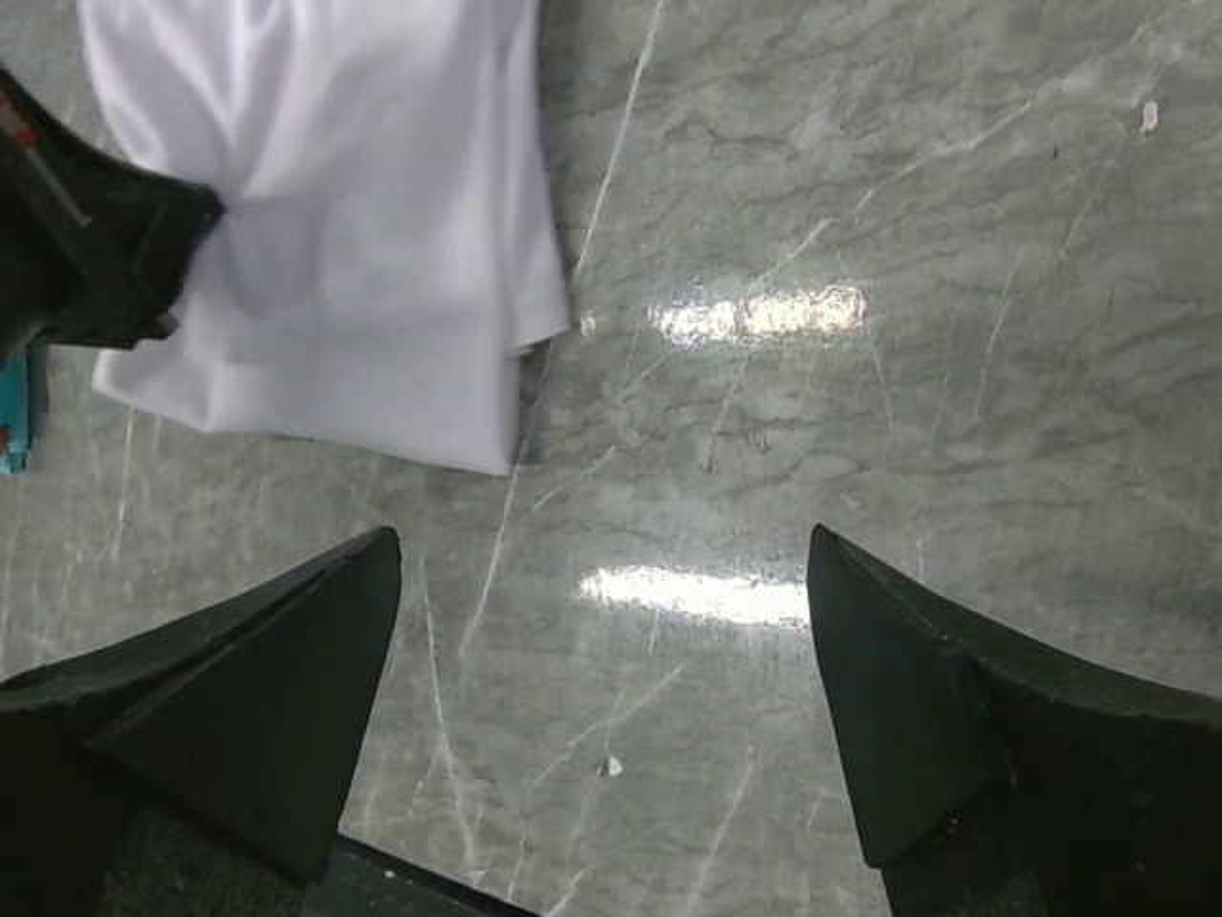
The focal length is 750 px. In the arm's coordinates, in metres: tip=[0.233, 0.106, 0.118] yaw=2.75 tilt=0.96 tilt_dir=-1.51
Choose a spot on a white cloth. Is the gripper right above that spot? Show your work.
White cloth: pixel (375, 277)
Spot straight below the gripper: (793, 498)
Gap right in the image: about -0.152 m
Gap up in the image: about 0.080 m
Image right, in the arm's axes = (cos(yaw), sin(yaw)) = (cos(2.75), sin(2.75)) = (-0.924, 0.382)
Image up, in the arm's axes = (-sin(yaw), cos(yaw)) = (-0.382, -0.924)
Move = gap right * image right + gap up * image up = -0.152 * (-0.924, 0.382) + 0.080 * (-0.382, -0.924) = (0.110, -0.132) m
Goal = tip + move = (0.233, 0.106) + (0.110, -0.132) = (0.343, -0.026) m
Length of the move = sqrt(0.110^2 + (-0.132)^2) = 0.172 m
Lined up (within 0.02 m)? 0.172 >= 0.02, so no
